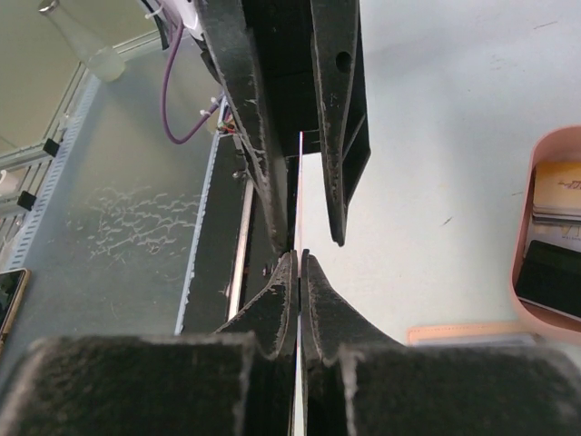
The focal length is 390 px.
From the lens, the spot at <468, 126> is about 433 mm away.
The distance between the lens and the spot at <109, 46> is 822 mm.
Relative to the camera, the spot at <393, 333> sits at a depth of 359 mm.
Measured from the camera, the spot at <125, 98> is 778 mm away.
The spot at <98, 128> is at a depth of 759 mm.
Seen from the camera, the spot at <238, 199> lies at a depth of 517 mm.
From the look of it, the spot at <504, 299> is 334 mm from the camera.
